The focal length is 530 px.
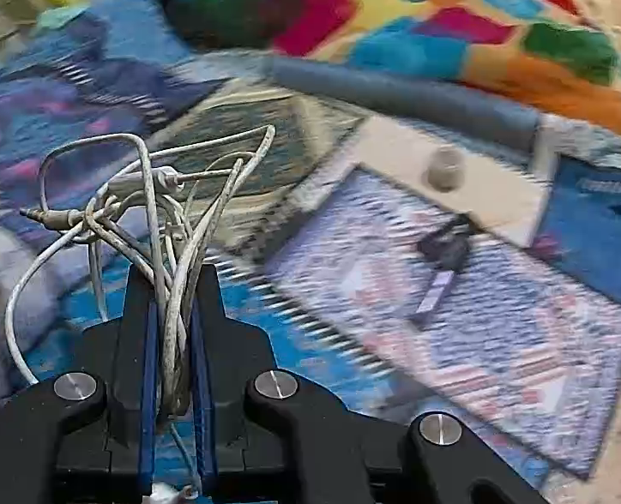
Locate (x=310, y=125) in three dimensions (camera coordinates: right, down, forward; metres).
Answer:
(0.001, -0.136, 0.568)

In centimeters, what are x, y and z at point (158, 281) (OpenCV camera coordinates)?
(-3.2, 0.7, 10.8)

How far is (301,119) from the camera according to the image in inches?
22.55

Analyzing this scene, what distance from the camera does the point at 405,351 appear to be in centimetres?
40.3

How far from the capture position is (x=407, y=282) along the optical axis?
44.4cm

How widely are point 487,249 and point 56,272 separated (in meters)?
0.380

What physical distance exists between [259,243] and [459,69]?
13.98 inches

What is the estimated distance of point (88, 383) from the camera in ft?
0.254

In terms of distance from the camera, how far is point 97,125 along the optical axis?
49.7cm

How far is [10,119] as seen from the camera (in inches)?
19.37

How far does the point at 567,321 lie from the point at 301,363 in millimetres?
237

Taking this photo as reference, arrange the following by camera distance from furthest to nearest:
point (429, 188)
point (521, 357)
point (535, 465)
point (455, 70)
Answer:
point (455, 70)
point (429, 188)
point (521, 357)
point (535, 465)

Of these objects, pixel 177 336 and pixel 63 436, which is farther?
pixel 177 336

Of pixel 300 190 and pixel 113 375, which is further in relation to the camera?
pixel 300 190

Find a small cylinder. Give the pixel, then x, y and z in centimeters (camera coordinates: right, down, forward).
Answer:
(442, 169), at (13.1, -7.5, 50.5)

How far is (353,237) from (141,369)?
1.287 feet

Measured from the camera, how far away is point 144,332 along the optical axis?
0.095 meters

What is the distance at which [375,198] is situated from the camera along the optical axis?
0.502m
